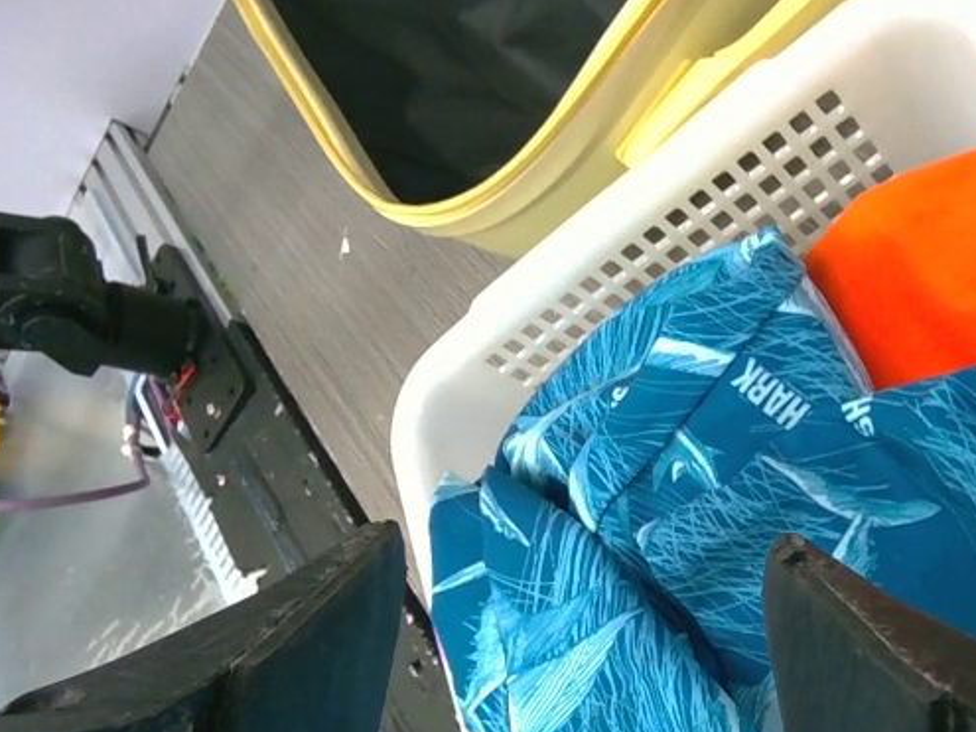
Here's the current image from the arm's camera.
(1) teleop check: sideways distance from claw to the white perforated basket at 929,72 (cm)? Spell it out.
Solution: right by ten centimetres
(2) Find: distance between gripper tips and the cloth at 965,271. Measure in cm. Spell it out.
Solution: fourteen centimetres
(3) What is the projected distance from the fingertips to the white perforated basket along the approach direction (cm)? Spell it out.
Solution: seventeen centimetres
